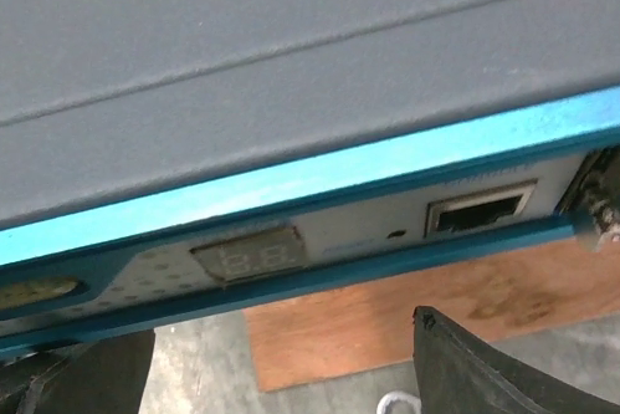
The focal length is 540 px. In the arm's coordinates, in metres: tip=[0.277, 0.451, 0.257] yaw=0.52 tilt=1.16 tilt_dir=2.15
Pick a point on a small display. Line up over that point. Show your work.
Small display: at (249, 256)
Spot straight below the gripper: (279, 317)
Gap right in the image ≈ 0.008 m, after correcting for the viewing angle (in raw pixels, the point is left of the landing spot)
Gap up in the image ≈ -0.001 m
Image right, in the arm's axes = (cos(yaw), sin(yaw)) = (cos(0.52), sin(0.52)) = (0.868, 0.497)
Image up, in the arm's axes = (-sin(yaw), cos(yaw)) = (-0.497, 0.868)
Move = gap right × image right + gap up × image up = 0.008 × (0.868, 0.497) + (-0.001) × (-0.497, 0.868) = (0.007, 0.003) m
Target = tip + move = (0.277, 0.451) + (0.007, 0.003) = (0.284, 0.454) m
Length of the move = √(0.007² + 0.003²) = 0.008 m
Lined up already (within 0.02 m)? 0.008 < 0.02, so yes
